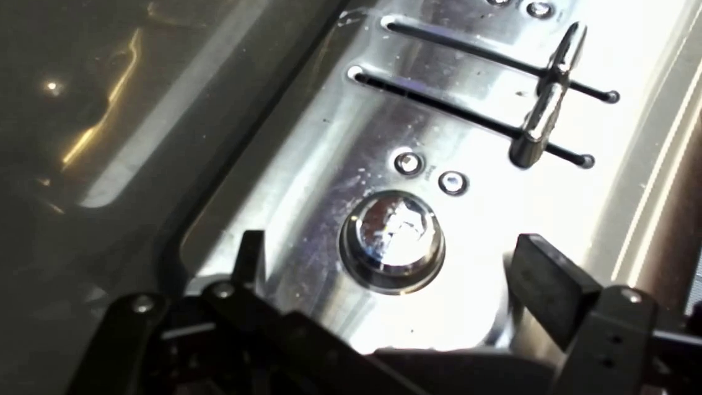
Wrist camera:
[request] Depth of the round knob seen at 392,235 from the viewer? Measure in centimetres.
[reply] 17 cm
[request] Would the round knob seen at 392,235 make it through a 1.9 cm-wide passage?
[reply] no
